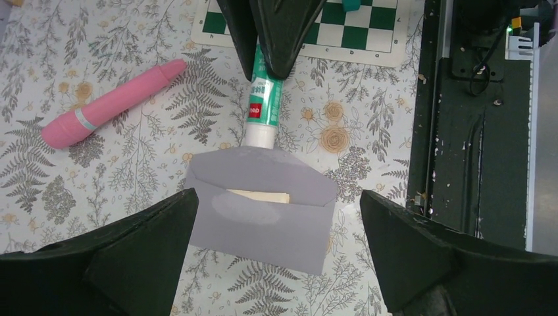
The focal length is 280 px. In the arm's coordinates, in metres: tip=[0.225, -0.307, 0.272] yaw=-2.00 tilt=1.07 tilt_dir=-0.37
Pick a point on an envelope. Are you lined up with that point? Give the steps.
Envelope: pixel (272, 233)
Where the gripper would land if lowered vertically: (296, 209)
Gap right in the picture ≈ -0.034 m
Gap up in the picture ≈ -0.033 m
Picture right, in the arm's axes = (cos(yaw), sin(yaw)) = (cos(-2.00), sin(-2.00)) = (-0.416, -0.909)
Picture up, in the arm's axes = (-sin(yaw), cos(yaw)) = (0.909, -0.416)
Move = gap right * picture right + gap up * picture up = -0.034 * (-0.416, -0.909) + (-0.033) * (0.909, -0.416) = (-0.016, 0.045) m
Target = tip + move = (0.225, -0.307) + (-0.016, 0.045) = (0.209, -0.262) m
Length of the move = sqrt((-0.016)^2 + 0.045^2) = 0.048 m
Lined up (within 0.02 m)? 0.048 >= 0.02, so no
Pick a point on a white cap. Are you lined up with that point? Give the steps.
White cap: pixel (260, 131)
Where the gripper would land if lowered vertically: (296, 209)
Gap right in the picture ≈ -0.009 m
Gap up in the picture ≈ 0.037 m
Picture right, in the arm's axes = (cos(yaw), sin(yaw)) = (cos(-2.00), sin(-2.00)) = (-0.416, -0.909)
Picture up, in the arm's axes = (-sin(yaw), cos(yaw)) = (0.909, -0.416)
Move = gap right * picture right + gap up * picture up = -0.009 * (-0.416, -0.909) + 0.037 * (0.909, -0.416) = (0.037, -0.007) m
Target = tip + move = (0.225, -0.307) + (0.037, -0.007) = (0.262, -0.314) m
Length of the move = sqrt(0.037^2 + (-0.007)^2) = 0.038 m
Lined up (within 0.02 m)? 0.038 >= 0.02, so no
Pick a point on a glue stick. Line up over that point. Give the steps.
Glue stick: pixel (266, 89)
Where the gripper would land if lowered vertically: (296, 209)
Gap right in the picture ≈ -0.006 m
Gap up in the picture ≈ 0.061 m
Picture right, in the arm's axes = (cos(yaw), sin(yaw)) = (cos(-2.00), sin(-2.00)) = (-0.416, -0.909)
Picture up, in the arm's axes = (-sin(yaw), cos(yaw)) = (0.909, -0.416)
Move = gap right * picture right + gap up * picture up = -0.006 * (-0.416, -0.909) + 0.061 * (0.909, -0.416) = (0.058, -0.020) m
Target = tip + move = (0.225, -0.307) + (0.058, -0.020) = (0.283, -0.327) m
Length of the move = sqrt(0.058^2 + (-0.020)^2) = 0.061 m
Already lined up (within 0.02 m)? 0.061 >= 0.02, so no
